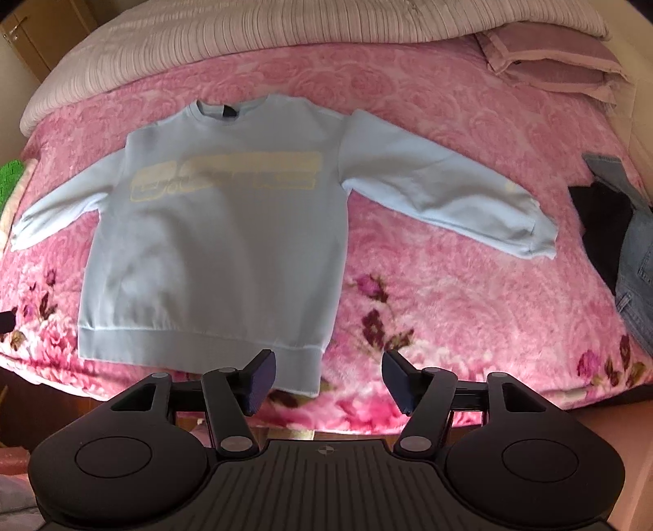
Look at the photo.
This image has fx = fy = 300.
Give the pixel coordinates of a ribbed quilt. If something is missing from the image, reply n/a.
(244, 36)
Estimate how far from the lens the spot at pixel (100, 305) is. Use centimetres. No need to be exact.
41 cm
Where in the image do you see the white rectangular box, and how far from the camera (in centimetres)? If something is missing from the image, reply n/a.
n/a
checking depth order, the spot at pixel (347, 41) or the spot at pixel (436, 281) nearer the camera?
the spot at pixel (436, 281)
